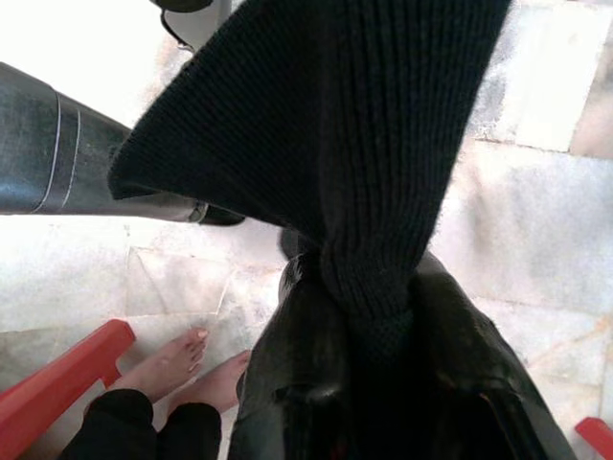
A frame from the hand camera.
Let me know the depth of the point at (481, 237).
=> 73.6 centimeters
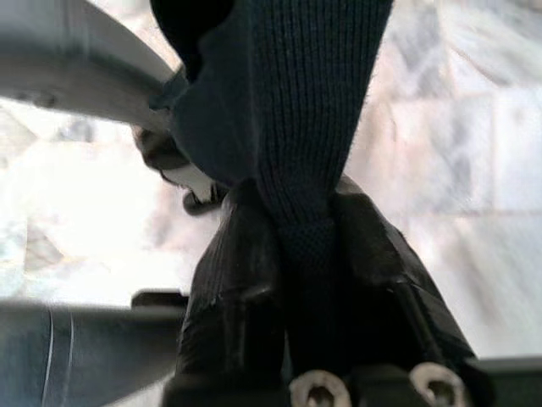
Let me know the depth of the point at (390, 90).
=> 79.7 centimeters
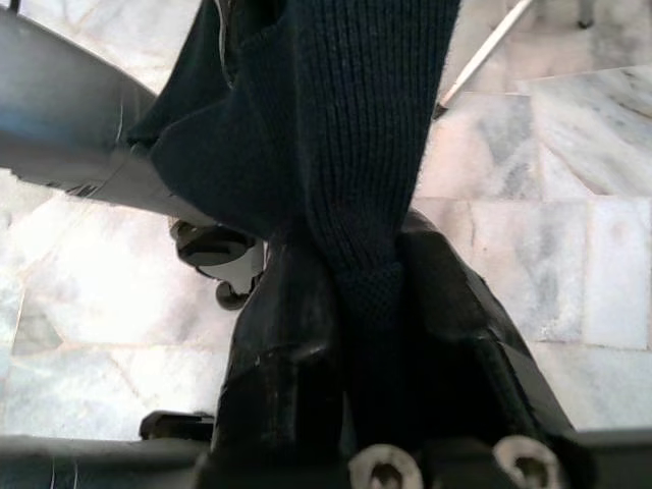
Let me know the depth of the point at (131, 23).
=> 106.7 centimeters
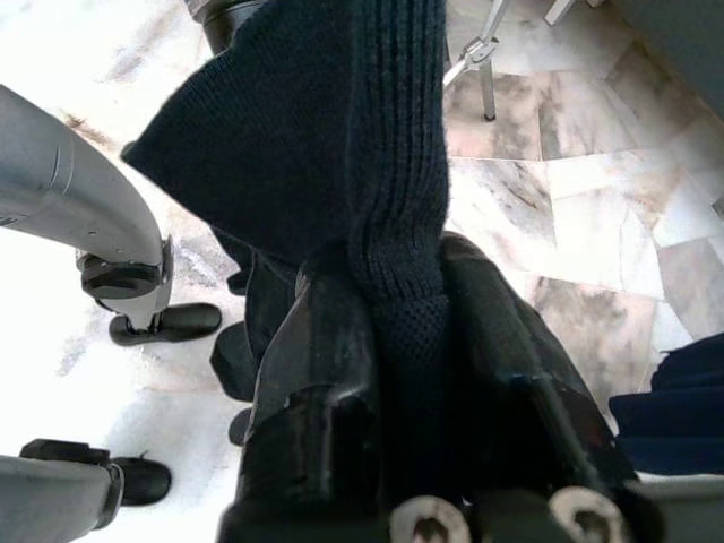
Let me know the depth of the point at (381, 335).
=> 6.6 centimeters
